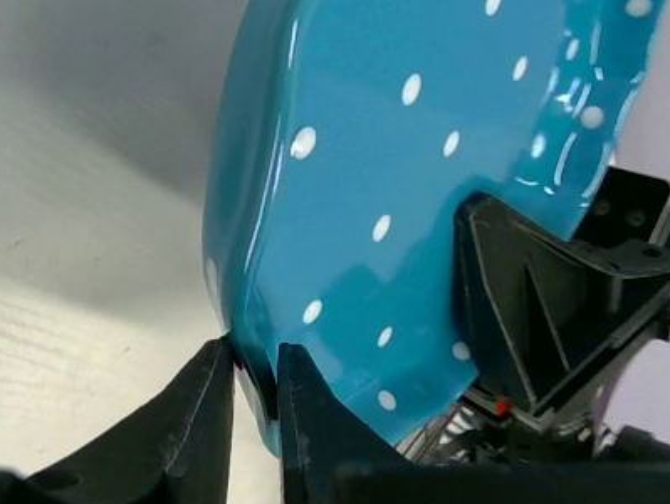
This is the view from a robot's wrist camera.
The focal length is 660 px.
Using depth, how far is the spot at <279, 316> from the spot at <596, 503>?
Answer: About 129 millimeters
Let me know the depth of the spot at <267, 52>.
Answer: About 111 millimeters
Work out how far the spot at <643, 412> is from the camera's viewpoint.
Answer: About 861 millimeters
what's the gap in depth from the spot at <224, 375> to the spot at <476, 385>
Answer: About 126 millimeters
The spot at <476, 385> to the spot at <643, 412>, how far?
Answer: About 721 millimeters
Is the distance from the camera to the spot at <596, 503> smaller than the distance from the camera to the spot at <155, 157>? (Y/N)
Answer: Y
